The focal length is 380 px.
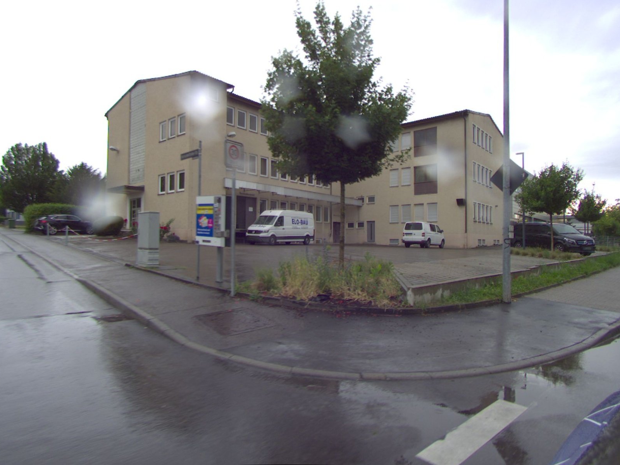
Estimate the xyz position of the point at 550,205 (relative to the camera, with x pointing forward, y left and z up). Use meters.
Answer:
(20.66, -12.38, 1.37)

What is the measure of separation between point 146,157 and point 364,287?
2503 cm

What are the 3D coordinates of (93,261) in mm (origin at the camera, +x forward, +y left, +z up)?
(12008, 6972, -906)

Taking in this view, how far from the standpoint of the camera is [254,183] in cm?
2824

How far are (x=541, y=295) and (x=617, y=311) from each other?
5.11ft

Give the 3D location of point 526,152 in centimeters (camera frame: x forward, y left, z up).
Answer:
(2364, -1280, 456)

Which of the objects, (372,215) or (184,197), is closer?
(184,197)

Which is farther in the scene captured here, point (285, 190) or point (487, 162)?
point (487, 162)

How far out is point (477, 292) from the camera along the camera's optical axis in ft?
27.1

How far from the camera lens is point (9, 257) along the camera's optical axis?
12624mm

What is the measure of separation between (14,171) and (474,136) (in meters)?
56.1

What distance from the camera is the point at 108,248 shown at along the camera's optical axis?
1677cm

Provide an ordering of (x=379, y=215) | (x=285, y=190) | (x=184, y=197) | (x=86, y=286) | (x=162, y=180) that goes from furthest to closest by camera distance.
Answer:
(x=379, y=215), (x=285, y=190), (x=162, y=180), (x=184, y=197), (x=86, y=286)

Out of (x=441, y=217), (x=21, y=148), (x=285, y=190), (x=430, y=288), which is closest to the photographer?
(x=430, y=288)

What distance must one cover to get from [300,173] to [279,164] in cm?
58

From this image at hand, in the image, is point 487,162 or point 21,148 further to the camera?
point 21,148

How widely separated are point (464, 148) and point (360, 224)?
39.6 feet

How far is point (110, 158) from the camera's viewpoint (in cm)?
3192

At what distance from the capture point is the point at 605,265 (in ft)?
61.9

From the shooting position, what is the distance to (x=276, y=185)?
30.1 m

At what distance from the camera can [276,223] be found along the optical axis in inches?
1051

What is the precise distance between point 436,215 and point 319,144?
96.3 feet

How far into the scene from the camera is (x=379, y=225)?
3864 cm
